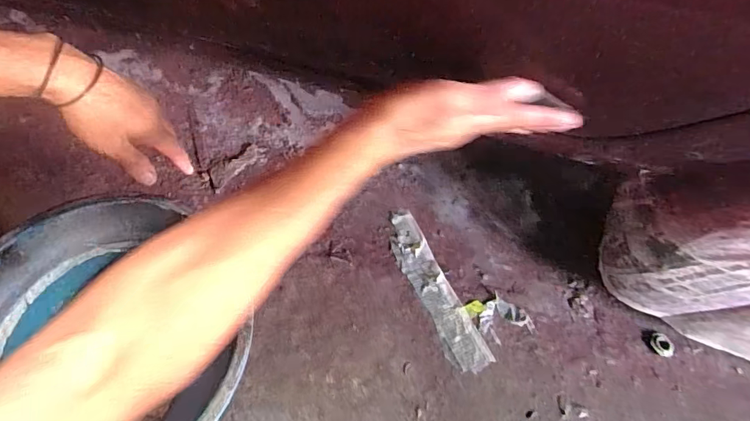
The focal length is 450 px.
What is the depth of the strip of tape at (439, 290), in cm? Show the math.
Edges: (391, 216), (481, 371)
Physical size: about 27.8 cm
Size in the image = sqrt((481 - 391)^2 + (371 - 216)^2) = 179 px
Depth = focal length * physical size / size in the image = 450 * 27.8 / 179 = 69.9 cm
